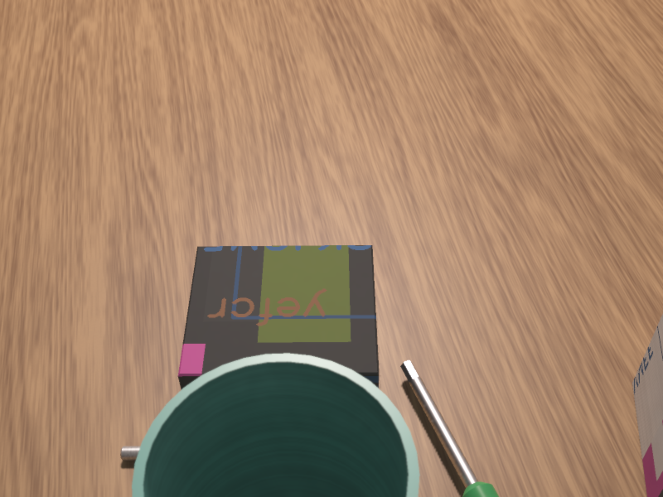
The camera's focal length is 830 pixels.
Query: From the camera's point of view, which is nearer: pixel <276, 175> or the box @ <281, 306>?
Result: box @ <281, 306>
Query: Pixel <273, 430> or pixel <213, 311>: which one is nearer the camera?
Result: pixel <273, 430>
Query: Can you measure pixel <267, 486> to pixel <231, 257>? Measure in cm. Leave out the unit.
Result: 12.3
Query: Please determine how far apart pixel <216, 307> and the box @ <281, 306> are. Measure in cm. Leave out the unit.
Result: 2.9
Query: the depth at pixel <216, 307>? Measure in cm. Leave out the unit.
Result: 37.1
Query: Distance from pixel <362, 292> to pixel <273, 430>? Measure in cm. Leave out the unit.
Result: 11.1
